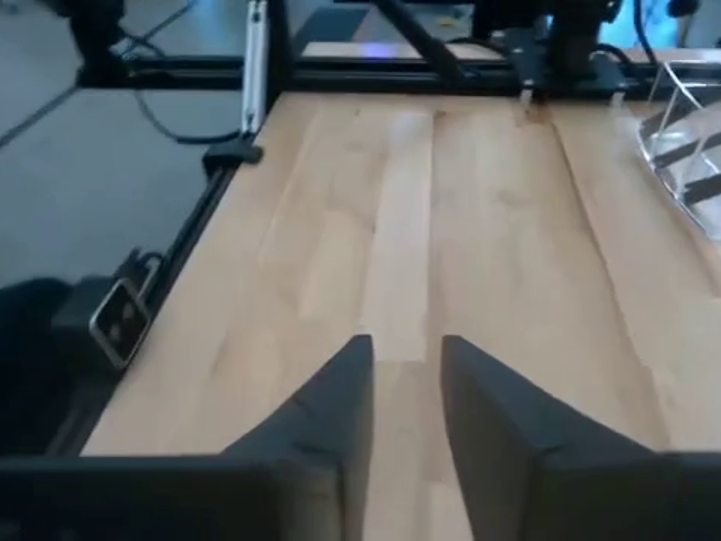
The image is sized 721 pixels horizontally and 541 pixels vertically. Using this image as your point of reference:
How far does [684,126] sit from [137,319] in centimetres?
47.8

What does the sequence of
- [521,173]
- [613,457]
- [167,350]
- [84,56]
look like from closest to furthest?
[613,457]
[167,350]
[521,173]
[84,56]

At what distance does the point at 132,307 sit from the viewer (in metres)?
0.32

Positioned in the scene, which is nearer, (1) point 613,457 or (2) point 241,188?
(1) point 613,457

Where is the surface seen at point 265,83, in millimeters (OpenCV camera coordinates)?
(-110, -215, 561)

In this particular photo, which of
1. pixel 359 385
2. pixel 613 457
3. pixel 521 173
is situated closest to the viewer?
pixel 613 457

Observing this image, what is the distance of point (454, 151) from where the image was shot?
504 mm

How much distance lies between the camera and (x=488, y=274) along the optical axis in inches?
14.63

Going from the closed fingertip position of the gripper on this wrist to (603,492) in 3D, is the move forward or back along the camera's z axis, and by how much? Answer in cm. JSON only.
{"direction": "back", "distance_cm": 6.0}

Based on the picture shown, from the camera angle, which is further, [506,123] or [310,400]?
[506,123]

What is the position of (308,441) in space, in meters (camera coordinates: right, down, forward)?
(-0.006, 0.021, 0.061)

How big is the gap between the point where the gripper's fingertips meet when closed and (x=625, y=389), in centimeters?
24.6

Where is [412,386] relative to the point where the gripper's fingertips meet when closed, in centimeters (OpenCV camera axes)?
(2.1, 5.3, 19.3)

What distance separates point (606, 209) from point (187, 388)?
37.1 cm

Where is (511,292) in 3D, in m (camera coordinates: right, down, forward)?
(0.112, 0.016, 0.358)

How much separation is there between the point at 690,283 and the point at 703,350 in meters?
0.07

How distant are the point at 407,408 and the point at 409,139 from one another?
0.33m

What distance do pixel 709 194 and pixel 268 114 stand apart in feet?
1.50

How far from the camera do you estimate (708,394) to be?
290mm

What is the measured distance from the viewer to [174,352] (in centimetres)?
32.9

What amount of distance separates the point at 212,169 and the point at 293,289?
0.21 meters

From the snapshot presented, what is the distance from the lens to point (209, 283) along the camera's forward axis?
0.38 meters

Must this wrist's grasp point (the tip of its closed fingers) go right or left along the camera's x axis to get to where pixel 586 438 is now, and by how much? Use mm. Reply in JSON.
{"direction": "right", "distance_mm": 18}

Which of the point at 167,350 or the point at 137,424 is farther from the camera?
the point at 167,350

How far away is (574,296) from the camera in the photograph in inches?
13.85

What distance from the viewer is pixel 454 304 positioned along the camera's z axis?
1.151 feet

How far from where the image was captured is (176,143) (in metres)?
0.58
